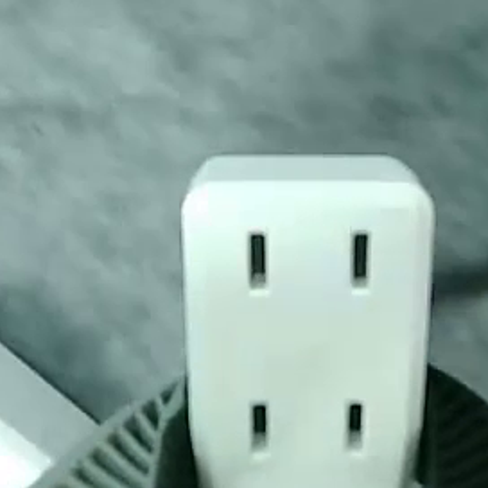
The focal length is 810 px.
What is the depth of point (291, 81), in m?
0.135
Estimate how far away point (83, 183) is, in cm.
14.5
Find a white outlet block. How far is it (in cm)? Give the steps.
Position in the image: (307, 345)
Endpoints: (187, 359), (426, 359)
Span in the image = 426 - 187 = 239 px
Actual span ≈ 3.1 cm
Depth = focal length · actual span / span in the image = 810 · 3.1 / 239 = 10.5 cm
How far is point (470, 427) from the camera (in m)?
0.109
